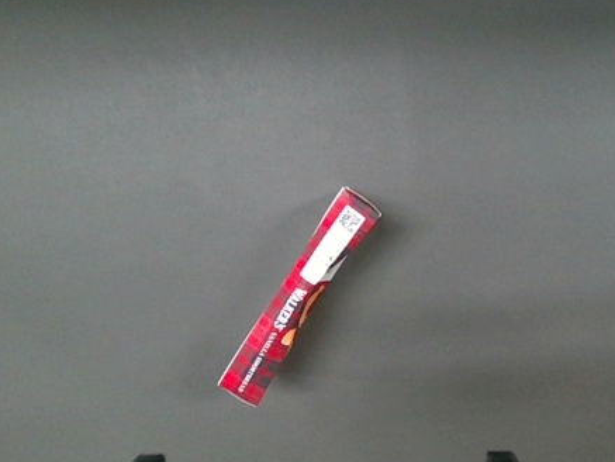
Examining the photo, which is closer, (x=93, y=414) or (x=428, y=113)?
(x=428, y=113)

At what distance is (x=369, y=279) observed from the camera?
0.56m

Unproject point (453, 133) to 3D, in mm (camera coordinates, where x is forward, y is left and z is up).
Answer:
(538, -145, 96)

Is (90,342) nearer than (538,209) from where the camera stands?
No

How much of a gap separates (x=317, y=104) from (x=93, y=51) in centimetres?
22.2

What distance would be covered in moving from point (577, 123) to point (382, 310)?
270mm

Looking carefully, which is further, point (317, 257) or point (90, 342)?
point (90, 342)

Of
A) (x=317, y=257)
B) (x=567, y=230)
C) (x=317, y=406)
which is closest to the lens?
(x=317, y=257)

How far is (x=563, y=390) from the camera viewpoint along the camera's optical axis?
0.55m

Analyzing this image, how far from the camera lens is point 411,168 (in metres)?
0.55

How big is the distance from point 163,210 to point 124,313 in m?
0.12

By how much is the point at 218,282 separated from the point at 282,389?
0.433 ft

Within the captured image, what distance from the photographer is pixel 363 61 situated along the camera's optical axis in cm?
54.2

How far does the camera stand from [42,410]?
603 mm

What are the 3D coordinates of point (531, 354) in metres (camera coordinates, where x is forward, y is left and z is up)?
(0.548, -0.237, -0.130)

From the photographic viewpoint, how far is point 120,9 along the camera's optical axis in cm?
56.2

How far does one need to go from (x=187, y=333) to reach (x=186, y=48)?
0.28 meters

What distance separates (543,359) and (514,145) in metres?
0.23

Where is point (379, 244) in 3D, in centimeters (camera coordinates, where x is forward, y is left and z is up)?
(55.3, -7.4, -1.4)

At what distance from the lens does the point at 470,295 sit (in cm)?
54.9

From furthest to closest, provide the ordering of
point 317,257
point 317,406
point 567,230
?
point 317,406, point 567,230, point 317,257

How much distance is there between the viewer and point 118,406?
1.951 ft

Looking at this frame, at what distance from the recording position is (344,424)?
57.3 cm
